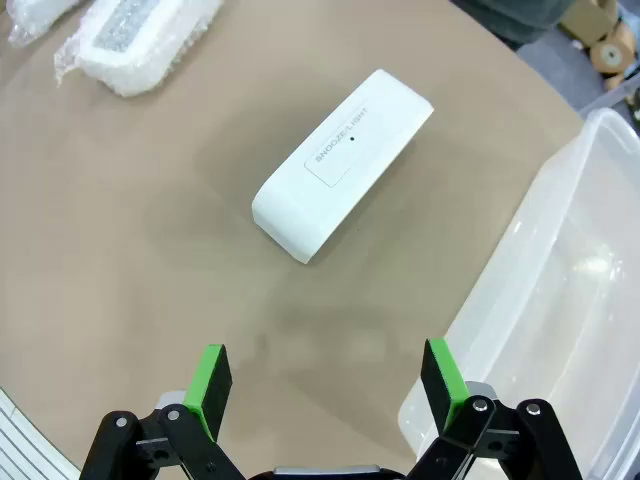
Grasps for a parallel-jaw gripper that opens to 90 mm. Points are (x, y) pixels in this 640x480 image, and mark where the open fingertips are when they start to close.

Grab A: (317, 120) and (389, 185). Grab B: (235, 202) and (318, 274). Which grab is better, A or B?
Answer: A

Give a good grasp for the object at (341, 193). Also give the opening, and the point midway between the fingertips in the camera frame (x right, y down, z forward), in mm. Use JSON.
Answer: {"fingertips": [[302, 132], [381, 198]], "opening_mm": 69, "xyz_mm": [14, -56, 239]}

